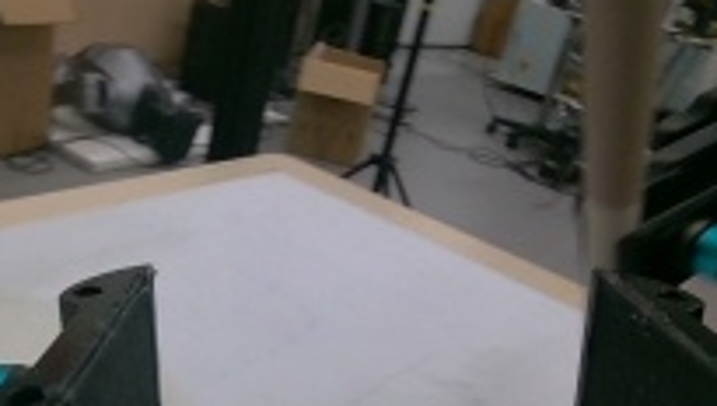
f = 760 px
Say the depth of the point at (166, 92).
252.6 centimeters
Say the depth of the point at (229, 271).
50.9 centimeters
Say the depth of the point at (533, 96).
437.4 centimeters
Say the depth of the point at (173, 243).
53.0 centimeters
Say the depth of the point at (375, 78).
276.9 centimeters
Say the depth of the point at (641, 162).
20.1 centimeters
